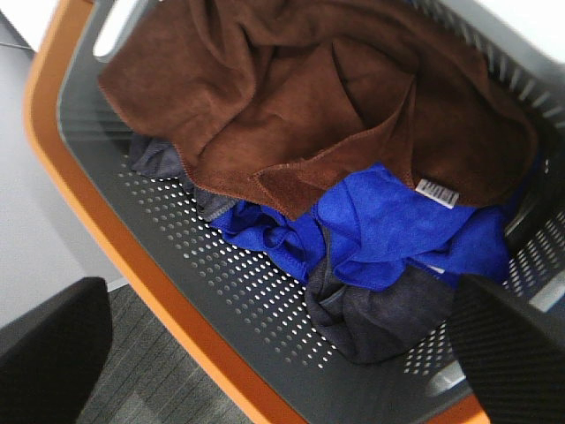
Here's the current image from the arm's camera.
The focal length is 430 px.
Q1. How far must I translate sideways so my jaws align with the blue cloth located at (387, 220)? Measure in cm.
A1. 8.9 cm right

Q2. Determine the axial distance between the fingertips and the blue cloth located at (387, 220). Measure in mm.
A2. 217 mm

